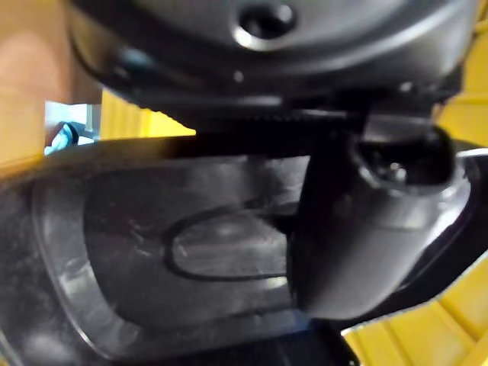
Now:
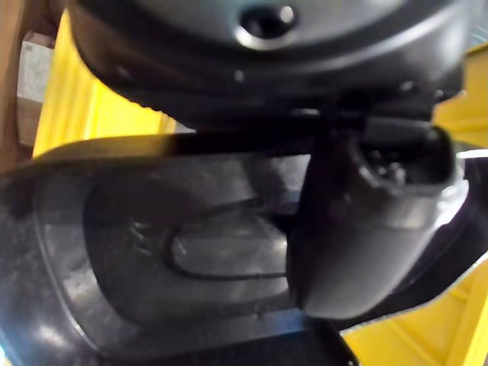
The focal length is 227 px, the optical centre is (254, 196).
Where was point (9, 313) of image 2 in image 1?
moved
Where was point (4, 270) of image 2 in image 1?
moved
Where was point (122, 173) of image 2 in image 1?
on the gripper
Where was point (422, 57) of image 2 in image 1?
on the gripper
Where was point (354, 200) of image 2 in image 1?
on the gripper
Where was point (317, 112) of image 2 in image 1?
on the gripper
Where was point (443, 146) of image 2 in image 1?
on the gripper
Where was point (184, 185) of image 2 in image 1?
moved
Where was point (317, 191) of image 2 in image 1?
on the gripper
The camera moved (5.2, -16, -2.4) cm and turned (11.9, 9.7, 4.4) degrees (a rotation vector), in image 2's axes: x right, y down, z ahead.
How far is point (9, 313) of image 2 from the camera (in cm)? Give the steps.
In image 1: it moved, so can't triangulate
Depth by eye ≈ 8.3 cm
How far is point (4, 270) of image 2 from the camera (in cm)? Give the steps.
In image 1: it moved, so can't triangulate
Depth by eye ≈ 8.1 cm
